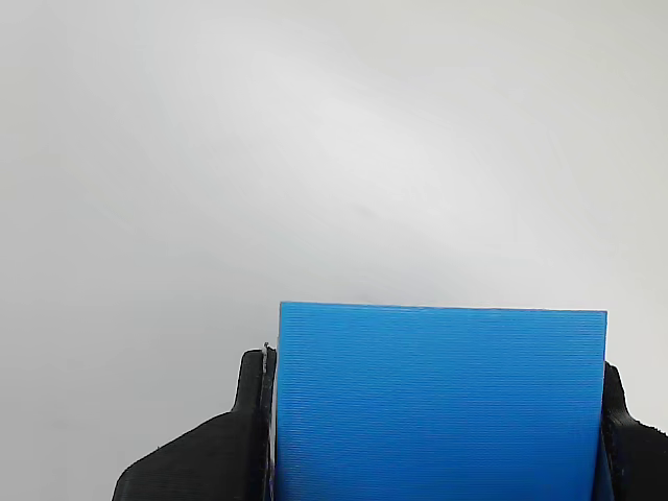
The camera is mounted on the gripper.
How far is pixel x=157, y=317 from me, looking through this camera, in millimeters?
about 221 mm

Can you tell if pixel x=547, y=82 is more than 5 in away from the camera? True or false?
true

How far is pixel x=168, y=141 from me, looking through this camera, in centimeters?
about 22.6 cm

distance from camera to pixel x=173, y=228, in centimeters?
about 22.3 cm

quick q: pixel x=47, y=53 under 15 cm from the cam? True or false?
false

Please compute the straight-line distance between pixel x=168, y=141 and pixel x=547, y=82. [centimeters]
about 12.6 cm

